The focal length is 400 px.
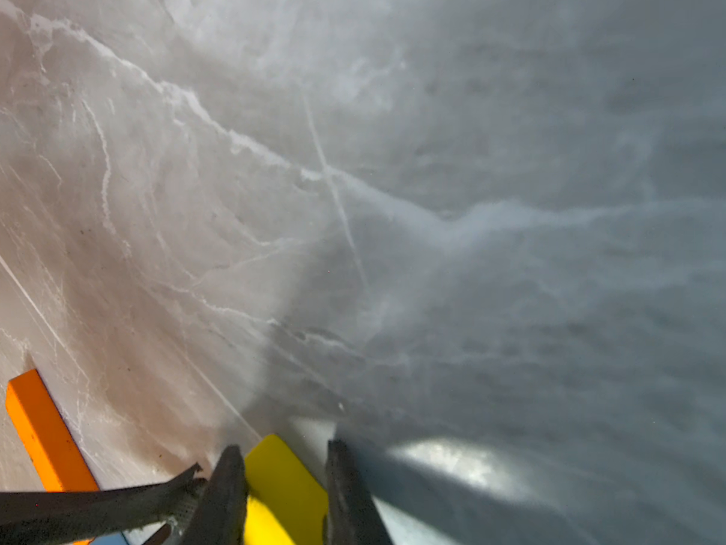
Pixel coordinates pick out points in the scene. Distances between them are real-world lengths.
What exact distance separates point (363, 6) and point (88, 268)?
13.6 centimetres

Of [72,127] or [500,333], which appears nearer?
[500,333]

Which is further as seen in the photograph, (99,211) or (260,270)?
(99,211)

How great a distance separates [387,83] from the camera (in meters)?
0.069

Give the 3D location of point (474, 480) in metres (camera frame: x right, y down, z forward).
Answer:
(0.020, 0.036, 0.085)

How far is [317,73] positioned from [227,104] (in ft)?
0.083

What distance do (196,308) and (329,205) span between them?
0.057 meters

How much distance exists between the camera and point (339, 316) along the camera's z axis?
0.292 ft

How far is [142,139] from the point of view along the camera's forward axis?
0.104 meters

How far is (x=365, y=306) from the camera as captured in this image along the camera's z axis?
0.279 feet

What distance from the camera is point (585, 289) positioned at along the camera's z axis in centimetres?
6.6

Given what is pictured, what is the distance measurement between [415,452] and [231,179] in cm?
6.9

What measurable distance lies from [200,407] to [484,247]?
0.101 meters

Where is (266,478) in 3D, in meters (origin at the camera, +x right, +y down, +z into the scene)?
(-0.025, 0.048, 0.102)

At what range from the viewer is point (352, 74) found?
7.1cm

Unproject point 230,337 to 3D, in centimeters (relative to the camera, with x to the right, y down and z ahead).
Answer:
(-3.7, 1.7, 10.9)

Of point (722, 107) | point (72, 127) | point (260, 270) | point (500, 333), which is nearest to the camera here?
point (722, 107)

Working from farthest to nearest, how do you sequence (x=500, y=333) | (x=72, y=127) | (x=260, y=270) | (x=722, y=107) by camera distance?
(x=72, y=127) → (x=260, y=270) → (x=500, y=333) → (x=722, y=107)

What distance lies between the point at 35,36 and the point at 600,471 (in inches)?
7.34

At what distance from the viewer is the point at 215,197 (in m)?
0.097

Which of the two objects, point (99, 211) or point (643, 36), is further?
point (99, 211)

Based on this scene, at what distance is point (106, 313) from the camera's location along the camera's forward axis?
0.142m

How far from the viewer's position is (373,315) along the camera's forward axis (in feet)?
0.278
